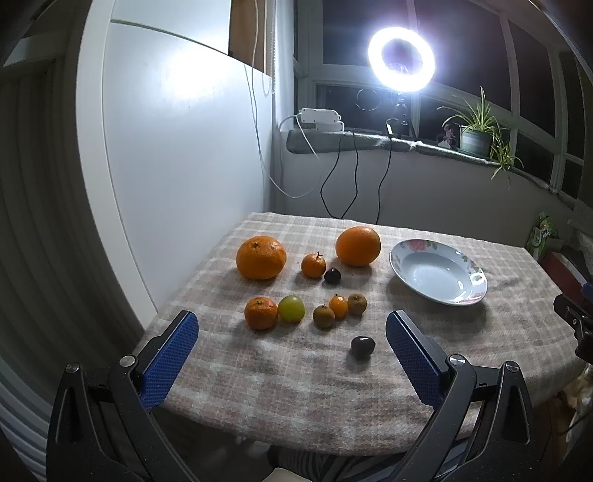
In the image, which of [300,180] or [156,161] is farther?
[300,180]

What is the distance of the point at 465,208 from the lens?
66.0 centimetres

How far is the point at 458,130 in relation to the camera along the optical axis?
1025mm

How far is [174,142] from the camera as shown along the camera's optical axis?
0.924ft

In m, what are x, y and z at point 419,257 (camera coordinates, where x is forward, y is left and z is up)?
(0.359, -0.225, -0.019)

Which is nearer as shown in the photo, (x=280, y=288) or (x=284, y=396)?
(x=284, y=396)

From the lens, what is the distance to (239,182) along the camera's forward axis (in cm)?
52.3

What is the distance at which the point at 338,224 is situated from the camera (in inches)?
19.70

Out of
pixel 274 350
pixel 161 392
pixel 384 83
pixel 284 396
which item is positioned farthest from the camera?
pixel 384 83

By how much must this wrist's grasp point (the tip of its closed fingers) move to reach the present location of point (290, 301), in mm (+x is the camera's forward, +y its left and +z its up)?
(129, 2, -29)

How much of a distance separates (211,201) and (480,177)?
0.878 m

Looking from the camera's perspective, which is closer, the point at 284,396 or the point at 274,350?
the point at 284,396

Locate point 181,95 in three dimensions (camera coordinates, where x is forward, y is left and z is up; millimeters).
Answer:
(262, 170, 232)

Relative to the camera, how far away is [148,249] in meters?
0.266

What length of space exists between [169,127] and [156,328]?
27.8cm

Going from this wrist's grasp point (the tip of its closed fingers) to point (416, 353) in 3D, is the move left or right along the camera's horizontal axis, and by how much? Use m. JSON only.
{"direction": "right", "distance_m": 0.049}

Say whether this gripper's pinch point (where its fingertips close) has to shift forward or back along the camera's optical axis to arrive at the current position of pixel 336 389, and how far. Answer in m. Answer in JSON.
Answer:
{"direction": "forward", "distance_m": 0.053}

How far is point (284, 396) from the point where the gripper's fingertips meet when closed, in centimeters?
11.5

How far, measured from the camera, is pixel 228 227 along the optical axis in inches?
19.59

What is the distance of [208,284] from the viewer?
1.056ft

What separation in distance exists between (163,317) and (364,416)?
0.872 feet

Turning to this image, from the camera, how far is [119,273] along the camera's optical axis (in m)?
0.206

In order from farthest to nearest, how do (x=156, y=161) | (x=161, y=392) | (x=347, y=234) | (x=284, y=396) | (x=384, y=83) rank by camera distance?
(x=384, y=83)
(x=347, y=234)
(x=156, y=161)
(x=284, y=396)
(x=161, y=392)

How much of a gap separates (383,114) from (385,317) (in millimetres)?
1449

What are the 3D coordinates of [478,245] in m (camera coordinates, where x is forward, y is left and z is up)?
(0.421, -0.458, 0.003)

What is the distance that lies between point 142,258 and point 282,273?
20.8 cm

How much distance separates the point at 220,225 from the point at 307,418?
395mm
